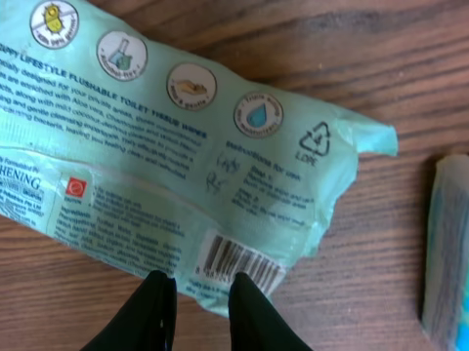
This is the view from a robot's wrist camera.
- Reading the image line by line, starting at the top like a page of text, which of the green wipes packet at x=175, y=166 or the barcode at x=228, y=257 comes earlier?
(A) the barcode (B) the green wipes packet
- B
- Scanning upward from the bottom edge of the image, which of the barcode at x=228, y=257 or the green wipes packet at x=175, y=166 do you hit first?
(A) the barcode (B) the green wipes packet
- A
